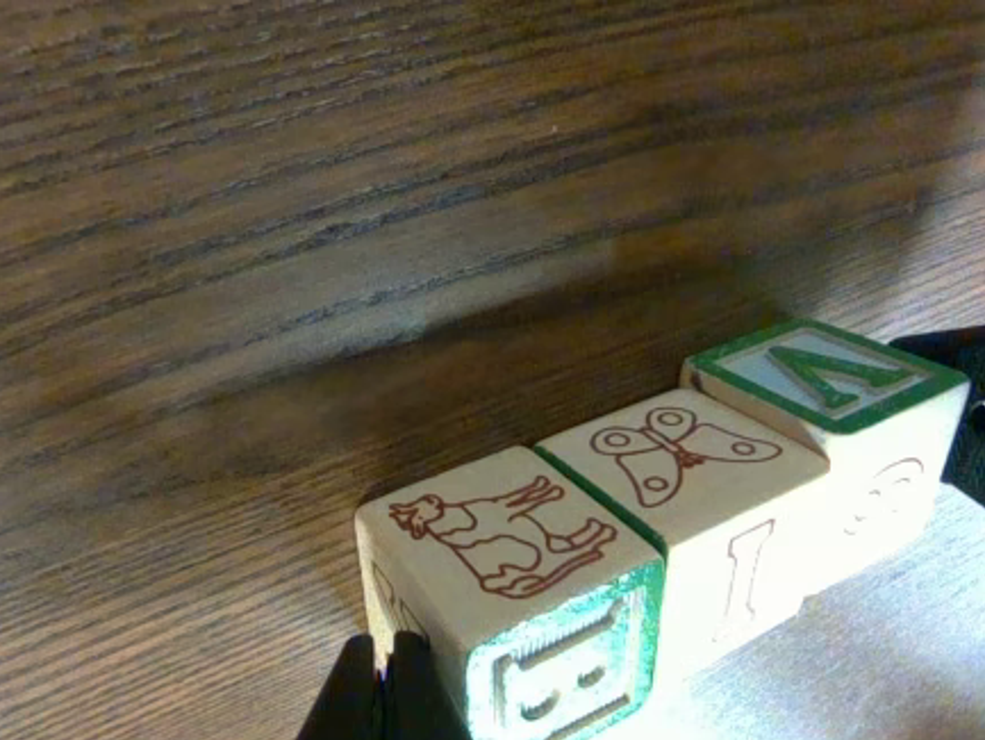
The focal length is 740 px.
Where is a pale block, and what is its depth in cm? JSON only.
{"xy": [508, 570], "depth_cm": 9.1}
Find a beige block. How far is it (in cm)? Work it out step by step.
Pixel: (840, 390)
Opposite edges: (790, 324), (916, 533)
Apparent size = √((916 - 790)² + (533 - 324)²) = 244 px
Real size ≈ 4.0 cm
Distance from the camera = focal length × real size / apparent size = 740 × 4.0 / 244 = 12.1 cm
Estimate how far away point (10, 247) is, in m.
0.073
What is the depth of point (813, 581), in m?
0.112
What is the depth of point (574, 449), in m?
0.110
